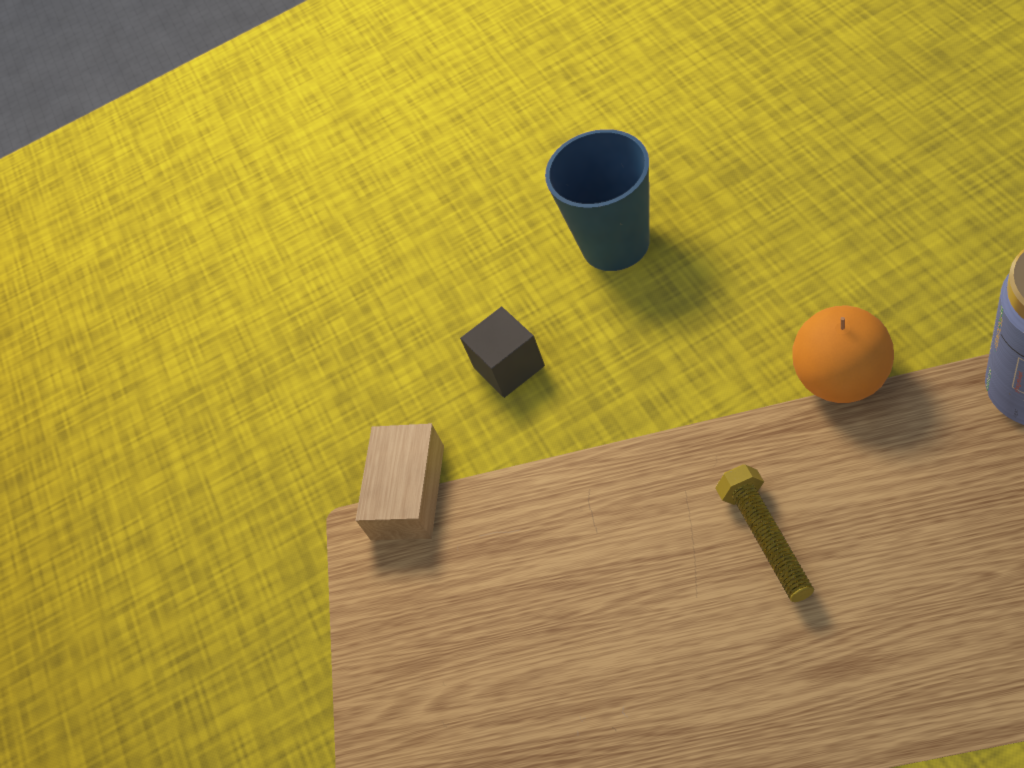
Does the point at (494,388) appear closer to the camera than the bolt at (764,529) in this picture?
no

Could you estimate how far the point at (350,26) is from the camera? Measure in centimetres.
108.8cm

What's the z-distance of the block at (503,351) from the camera? Measure in centimetres.
78.6cm

Tell me: the point at (654,145) or the point at (625,211), which is nearer the camera?
the point at (625,211)

How far away does the cup at (599,180) sit from the point where this was shot? Measure in centimetres.
84.7cm

Does the point at (476,368) lie farther from the camera than the point at (382,708)?
yes

